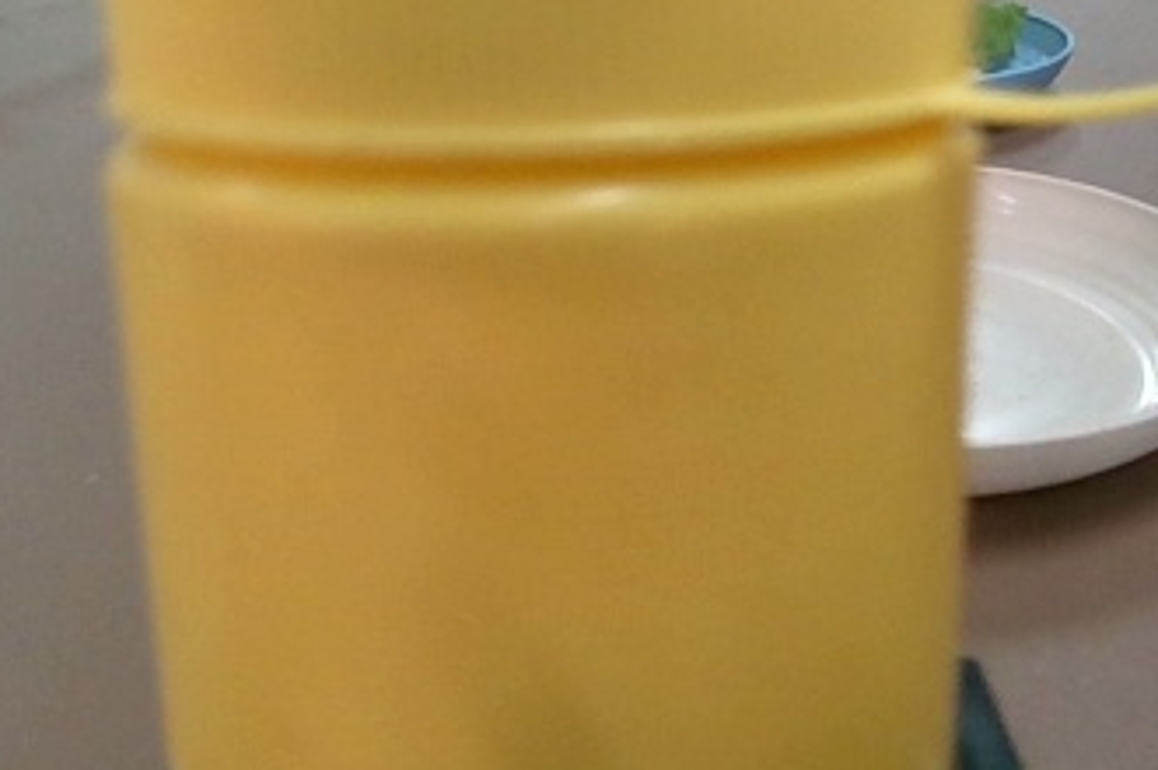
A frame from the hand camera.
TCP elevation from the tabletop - 5.8 cm
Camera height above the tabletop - 17.0 cm
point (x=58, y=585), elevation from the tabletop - 0.0 cm
